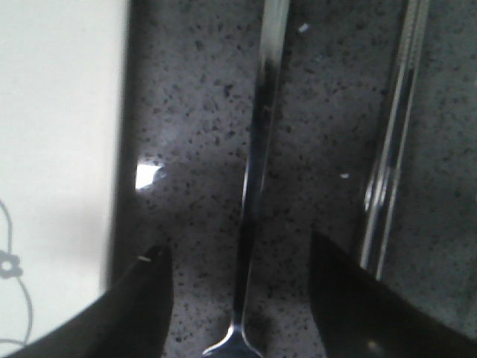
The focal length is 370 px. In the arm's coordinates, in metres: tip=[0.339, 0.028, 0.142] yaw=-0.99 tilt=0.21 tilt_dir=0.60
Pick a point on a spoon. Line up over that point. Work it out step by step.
Spoon: at (234, 346)
Where the gripper would land: (245, 244)
Offset right in the picture: about -0.005 m
Offset up in the picture: about -0.042 m
Picture right, in the arm's axes = (cos(yaw), sin(yaw)) = (cos(-0.99), sin(-0.99)) = (0.549, -0.836)
Picture up, in the arm's axes = (-sin(yaw), cos(yaw)) = (0.836, 0.549)
Move = offset right * picture right + offset up * picture up = -0.005 * (0.549, -0.836) + (-0.042) * (0.836, 0.549) = (-0.038, -0.019) m
Goal = tip + move = (0.339, 0.028) + (-0.038, -0.019) = (0.301, 0.009) m
Distance to move = sqrt((-0.038)^2 + (-0.019)^2) = 0.042 m
Already lined up (within 0.02 m)? 0.042 >= 0.02, so no
